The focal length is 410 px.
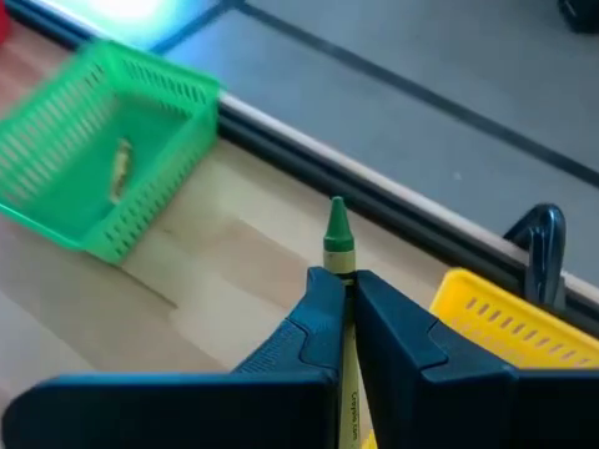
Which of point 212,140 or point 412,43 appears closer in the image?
point 212,140

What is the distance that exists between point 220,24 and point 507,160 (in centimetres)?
128.8

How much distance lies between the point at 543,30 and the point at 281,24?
1164 mm

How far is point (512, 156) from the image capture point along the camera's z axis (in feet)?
4.559

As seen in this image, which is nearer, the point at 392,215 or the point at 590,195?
the point at 392,215

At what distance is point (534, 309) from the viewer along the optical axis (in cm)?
20.9

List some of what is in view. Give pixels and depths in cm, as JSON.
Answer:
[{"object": "yellow-green crayon", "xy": [336, 243], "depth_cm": 10.7}]

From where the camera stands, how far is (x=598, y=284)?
45.18 inches

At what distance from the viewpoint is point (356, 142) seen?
142.0 centimetres

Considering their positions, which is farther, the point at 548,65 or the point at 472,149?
the point at 548,65

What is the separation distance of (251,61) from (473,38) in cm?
96.0

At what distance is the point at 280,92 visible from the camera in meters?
1.542

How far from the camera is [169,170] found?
276mm

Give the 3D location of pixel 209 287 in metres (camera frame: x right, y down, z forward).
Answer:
(-0.060, 0.042, 0.276)

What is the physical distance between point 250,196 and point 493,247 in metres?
0.178

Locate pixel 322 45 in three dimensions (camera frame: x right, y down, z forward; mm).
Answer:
(98, -748, 1690)

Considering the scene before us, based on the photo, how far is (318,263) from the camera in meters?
0.284

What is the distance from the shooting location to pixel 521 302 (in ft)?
0.690
